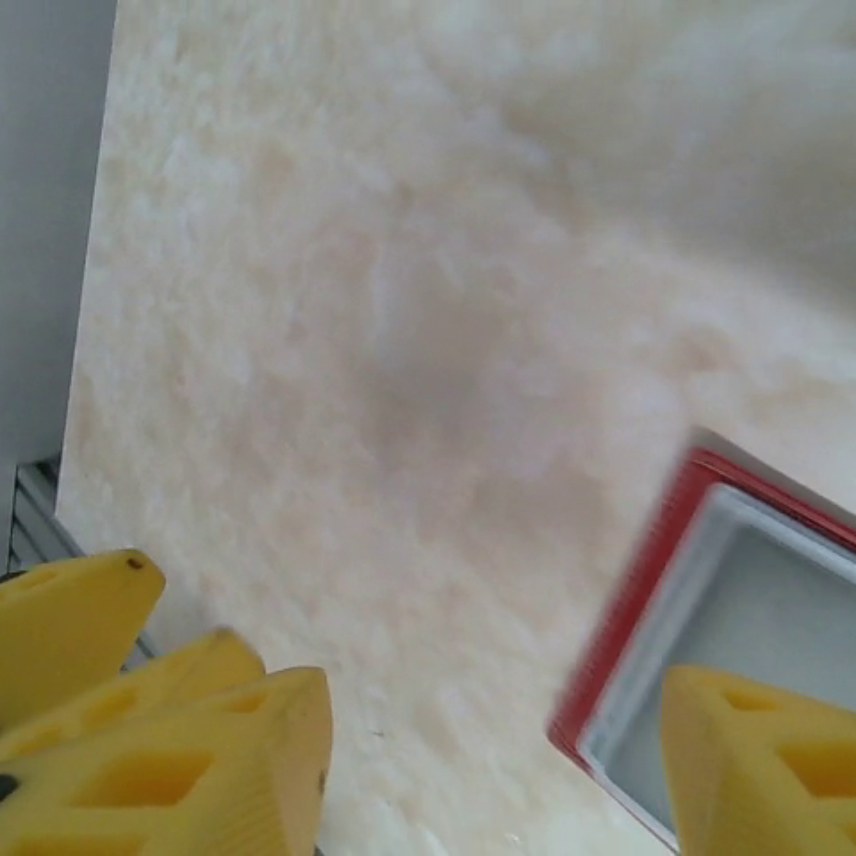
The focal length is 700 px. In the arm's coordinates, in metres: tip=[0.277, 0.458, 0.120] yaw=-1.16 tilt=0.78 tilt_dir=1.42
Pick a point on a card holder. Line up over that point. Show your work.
Card holder: pixel (812, 625)
Where the gripper would land: (768, 551)
Offset right in the picture ≈ 0.010 m
Offset up in the picture ≈ -0.016 m
Picture right, in the arm's axes = (cos(yaw), sin(yaw)) = (cos(-1.16), sin(-1.16)) = (0.399, -0.917)
Picture up, in the arm's axes = (-sin(yaw), cos(yaw)) = (0.917, 0.399)
Move = offset right * picture right + offset up * picture up = 0.010 * (0.399, -0.917) + (-0.016) * (0.917, 0.399) = (-0.011, -0.016) m
New position = tip + move = (0.277, 0.458) + (-0.011, -0.016) = (0.266, 0.442) m
Distance to move = sqrt((-0.011)^2 + (-0.016)^2) = 0.019 m
Lined up before moving (within 0.02 m)? 0.019 < 0.02, so yes
